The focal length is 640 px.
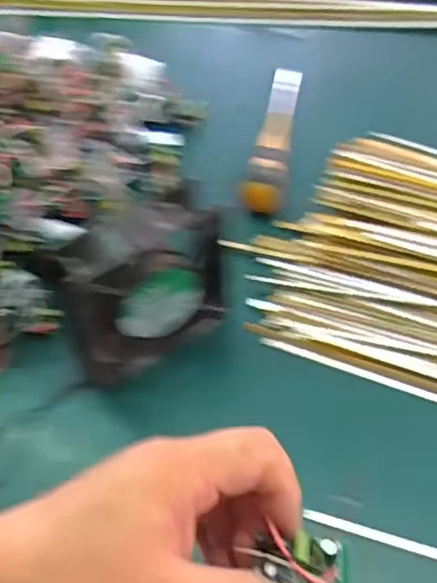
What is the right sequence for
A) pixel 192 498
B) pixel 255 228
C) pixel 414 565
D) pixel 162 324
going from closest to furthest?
pixel 192 498, pixel 414 565, pixel 162 324, pixel 255 228

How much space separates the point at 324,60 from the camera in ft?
2.988

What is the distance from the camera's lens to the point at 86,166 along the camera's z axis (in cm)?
56.3

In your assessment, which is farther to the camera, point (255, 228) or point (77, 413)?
point (255, 228)

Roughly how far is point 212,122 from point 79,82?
368 millimetres

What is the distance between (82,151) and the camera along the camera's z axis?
1.852ft

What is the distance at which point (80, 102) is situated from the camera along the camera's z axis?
0.546 metres

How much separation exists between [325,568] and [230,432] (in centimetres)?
6.4

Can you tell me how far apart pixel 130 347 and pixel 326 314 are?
0.509 feet

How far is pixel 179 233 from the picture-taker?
438mm

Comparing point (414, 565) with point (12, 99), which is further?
point (12, 99)

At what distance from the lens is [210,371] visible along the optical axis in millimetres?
497

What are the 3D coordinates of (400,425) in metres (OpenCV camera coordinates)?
(0.135, 0.100, 0.464)

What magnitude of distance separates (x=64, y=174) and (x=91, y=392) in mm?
194

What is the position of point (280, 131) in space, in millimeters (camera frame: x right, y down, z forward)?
(62, -157, 644)

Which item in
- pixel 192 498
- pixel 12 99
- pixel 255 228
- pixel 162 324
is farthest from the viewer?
pixel 255 228

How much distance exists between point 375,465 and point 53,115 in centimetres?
38.1

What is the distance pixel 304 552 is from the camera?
0.233 meters

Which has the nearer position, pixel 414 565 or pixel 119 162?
pixel 414 565

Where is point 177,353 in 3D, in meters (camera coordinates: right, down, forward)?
(-0.032, 0.049, 0.493)

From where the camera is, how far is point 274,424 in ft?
1.610

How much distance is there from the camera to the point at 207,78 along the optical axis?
36.79 inches

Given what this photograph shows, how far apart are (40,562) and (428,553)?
272 millimetres
